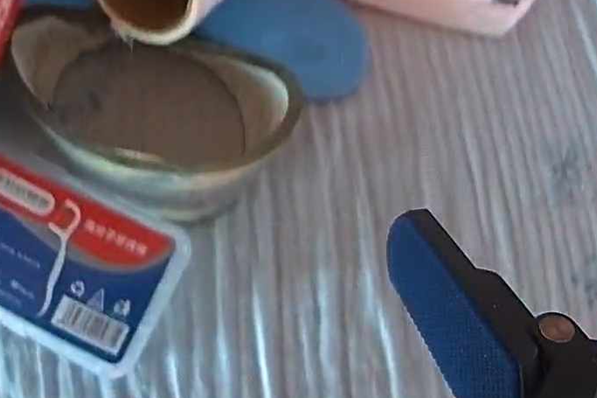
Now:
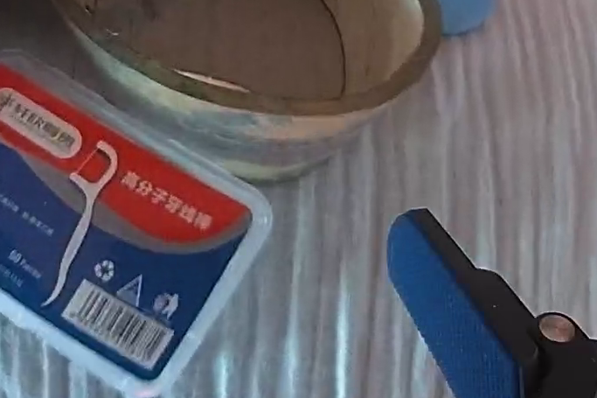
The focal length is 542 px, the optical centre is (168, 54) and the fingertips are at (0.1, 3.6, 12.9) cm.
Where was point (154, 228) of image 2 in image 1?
[109, 257]
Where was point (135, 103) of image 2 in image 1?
[89, 173]
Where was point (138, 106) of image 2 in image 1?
[91, 175]
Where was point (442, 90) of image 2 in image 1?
[321, 144]
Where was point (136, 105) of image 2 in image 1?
[90, 174]
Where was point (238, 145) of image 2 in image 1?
[163, 197]
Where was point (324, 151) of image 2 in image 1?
[230, 197]
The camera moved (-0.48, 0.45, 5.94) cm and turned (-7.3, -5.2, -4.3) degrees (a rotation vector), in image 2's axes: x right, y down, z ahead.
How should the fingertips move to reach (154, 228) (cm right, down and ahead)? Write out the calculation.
Match in image 1: (109, 257)
Lens distortion: too large to triangulate
Depth by eye ≈ 12.2 cm
Right of the camera ≈ -0.3 cm
Down from the camera ≈ 4.1 cm
Offset = (right, down, depth) − fingertips = (-0.3, 4.1, 12.2) − (0.1, 3.6, 12.9) = (-0.4, 0.5, -0.7) cm
Would closing now pinch that exact spot? yes
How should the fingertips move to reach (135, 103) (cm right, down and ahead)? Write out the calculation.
Match in image 1: (89, 173)
Lens distortion: small
Without the rotation = (89, 173) rotated by (7.3, 5.2, 4.3) degrees = (134, 97)
Disparity in y = 97 − 103 = -6 px, too small to triangulate
Depth by eye ≈ 13.8 cm
Right of the camera = (x − centre x) × depth / focal length = (135 − 168) × 13.8 / 542 = -0.8 cm
Down from the camera = (y − centre y) × depth / focal length = (103 − 54) × 13.8 / 542 = 1.2 cm
Offset = (right, down, depth) − fingertips = (-0.8, 1.2, 13.8) − (0.1, 3.6, 12.9) = (-0.9, -2.4, 0.9) cm
Would closing now pinch that exact spot? no
